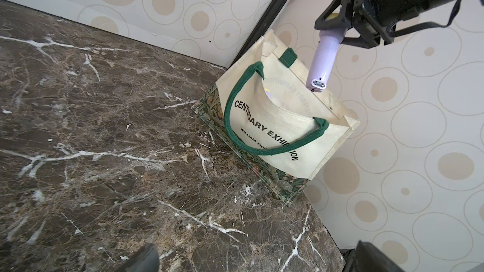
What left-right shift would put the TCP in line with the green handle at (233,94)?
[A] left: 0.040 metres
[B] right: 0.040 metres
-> [A] left: 0.040 metres
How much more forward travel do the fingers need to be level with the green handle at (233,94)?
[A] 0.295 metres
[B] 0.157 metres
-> [A] 0.295 metres
